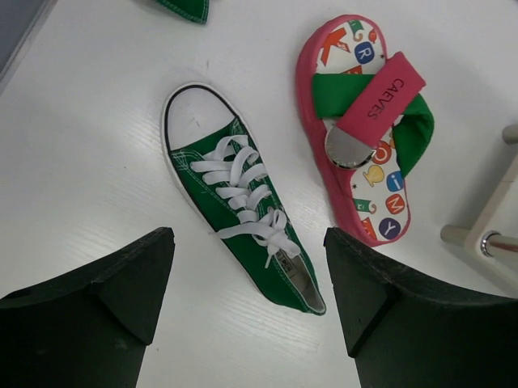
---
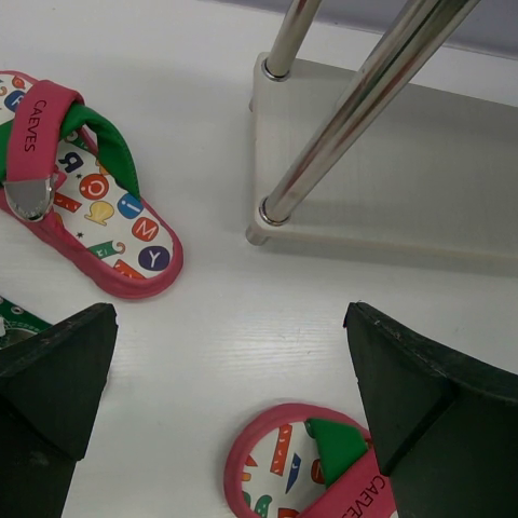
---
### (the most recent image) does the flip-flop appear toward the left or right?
left

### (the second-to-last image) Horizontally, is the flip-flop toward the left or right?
right

